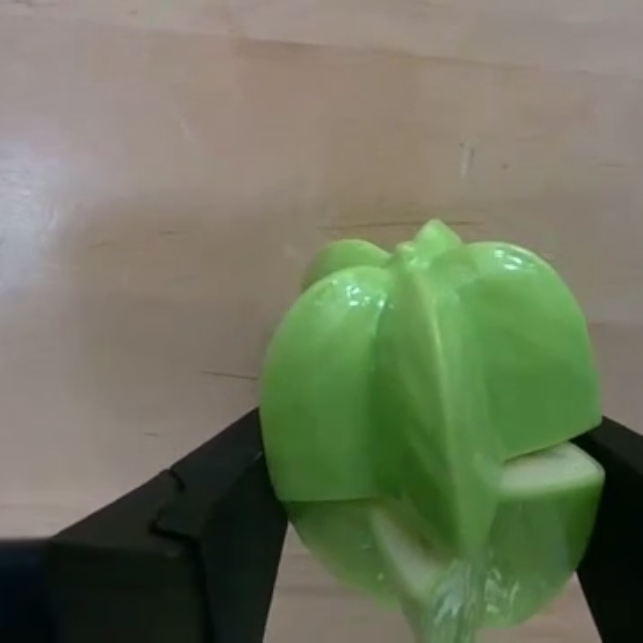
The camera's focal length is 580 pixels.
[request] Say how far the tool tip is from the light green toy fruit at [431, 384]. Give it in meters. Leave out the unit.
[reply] 0.037
